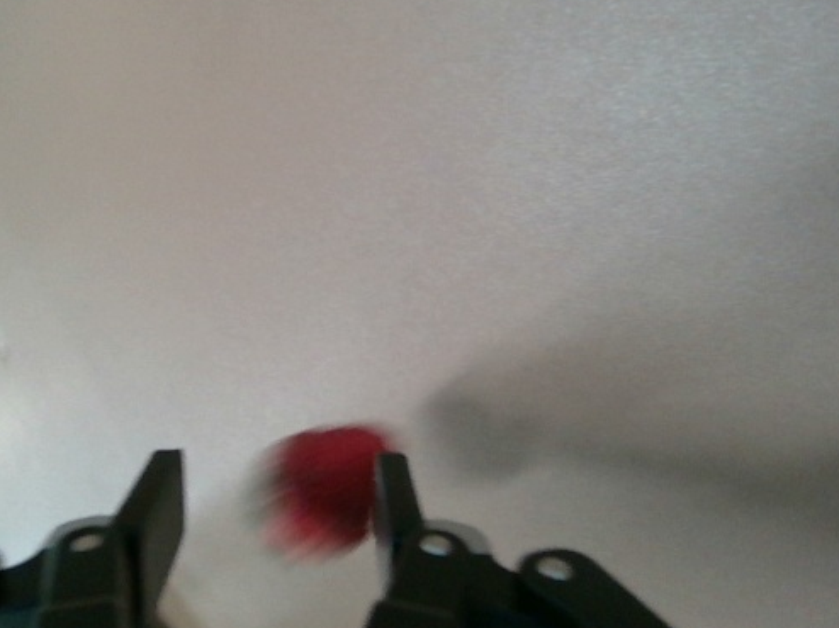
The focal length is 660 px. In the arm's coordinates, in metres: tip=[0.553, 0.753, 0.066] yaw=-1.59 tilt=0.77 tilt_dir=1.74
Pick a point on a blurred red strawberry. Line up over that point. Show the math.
Blurred red strawberry: at (321, 491)
Going straight down, the gripper lands at: (282, 487)
Offset right in the picture ~ 0.012 m
Offset up in the picture ~ 0.003 m
Picture right, in the arm's axes = (cos(yaw), sin(yaw)) = (cos(-1.59), sin(-1.59)) = (-0.019, -1.000)
Picture up, in the arm's axes = (-sin(yaw), cos(yaw)) = (1.000, -0.019)
Move = offset right * picture right + offset up * picture up = 0.012 * (-0.019, -1.000) + 0.003 * (1.000, -0.019) = (0.003, -0.012) m
Target = tip + move = (0.553, 0.753) + (0.003, -0.012) = (0.556, 0.741) m
Length of the move = sqrt(0.003**2 + (-0.012)**2) = 0.012 m
Lined up before moving (within 0.02 m)? 0.012 < 0.02, so yes
